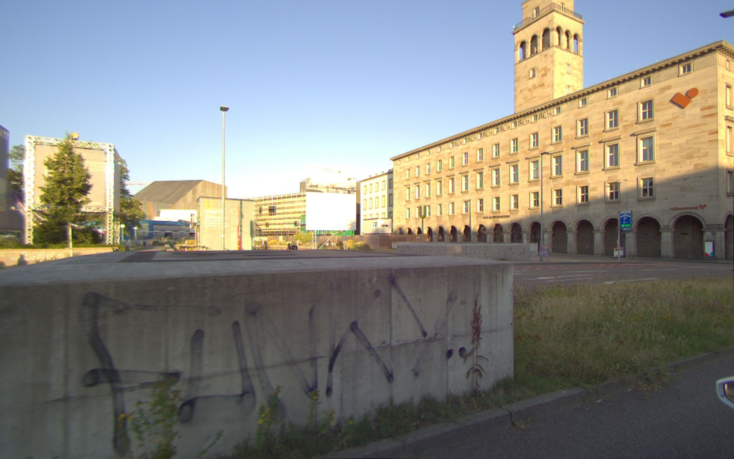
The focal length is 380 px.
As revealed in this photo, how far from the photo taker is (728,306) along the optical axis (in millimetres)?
6443

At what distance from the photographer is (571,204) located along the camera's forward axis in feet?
161

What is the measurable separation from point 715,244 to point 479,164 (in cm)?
3275

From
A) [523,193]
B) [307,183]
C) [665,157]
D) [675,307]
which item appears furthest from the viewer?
[523,193]

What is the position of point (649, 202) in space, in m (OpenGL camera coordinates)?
(30.63, 3.18, -41.17)

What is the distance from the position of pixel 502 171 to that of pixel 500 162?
1.45 metres

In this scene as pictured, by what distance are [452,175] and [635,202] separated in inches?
1244

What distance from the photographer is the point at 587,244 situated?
50.7 m

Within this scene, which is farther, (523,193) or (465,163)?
(465,163)

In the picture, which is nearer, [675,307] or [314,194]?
[675,307]

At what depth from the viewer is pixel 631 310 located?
543 cm

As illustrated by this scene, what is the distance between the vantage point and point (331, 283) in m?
2.59

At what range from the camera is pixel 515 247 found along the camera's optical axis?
3467 cm

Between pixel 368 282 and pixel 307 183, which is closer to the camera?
pixel 368 282

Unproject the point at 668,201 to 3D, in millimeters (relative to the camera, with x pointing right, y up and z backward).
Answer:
(31479, 3117, -39661)

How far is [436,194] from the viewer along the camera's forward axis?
240 feet

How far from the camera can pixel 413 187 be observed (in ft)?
262

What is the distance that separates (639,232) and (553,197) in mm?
10872

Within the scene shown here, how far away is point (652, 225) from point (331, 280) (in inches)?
2093

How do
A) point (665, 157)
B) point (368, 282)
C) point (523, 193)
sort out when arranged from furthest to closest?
1. point (523, 193)
2. point (665, 157)
3. point (368, 282)

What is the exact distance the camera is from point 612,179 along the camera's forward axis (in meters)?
44.8

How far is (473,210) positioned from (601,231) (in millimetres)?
21585

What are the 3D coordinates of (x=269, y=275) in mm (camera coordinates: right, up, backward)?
(-647, -265, -2418)
